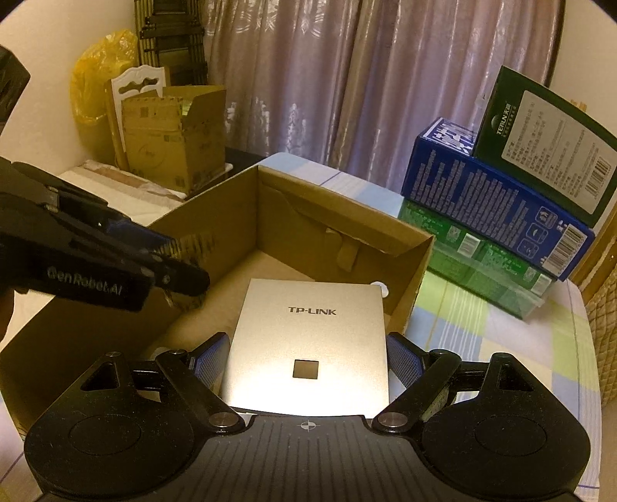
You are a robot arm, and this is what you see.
Q: Work out how much farther the point at (x=211, y=49) lies from the camera than the point at (x=158, y=147) does. Use a full sentence.
A: Relative to the camera, the point at (x=211, y=49) is deeper than the point at (x=158, y=147) by 37.0 cm.
Q: Work out how much farther the point at (x=486, y=332) lies from the camera than the point at (x=536, y=225) does. Use a full sentence.
A: Relative to the camera, the point at (x=486, y=332) is deeper than the point at (x=536, y=225) by 6.3 cm.
Q: Work out how much farther the point at (x=98, y=205) lies from the camera than the point at (x=361, y=358) does. Use a full sentence.
A: Relative to the camera, the point at (x=98, y=205) is deeper than the point at (x=361, y=358) by 2.0 cm.
Q: How far do you reckon the point at (x=211, y=49) is from the point at (x=158, y=147)? Use a full sentence.
A: The real-world distance between the point at (x=211, y=49) and the point at (x=158, y=147) is approximately 94.4 cm.
Q: Tell me the distance from the camera to the point at (x=280, y=302). Use a full sentence.
A: The distance from the camera to the point at (x=280, y=302) comes out to 15.5 cm.
Q: The point at (x=361, y=358) to the point at (x=536, y=225), how far? Use a full sentence.
A: The point at (x=361, y=358) and the point at (x=536, y=225) sit about 32.0 cm from each other.
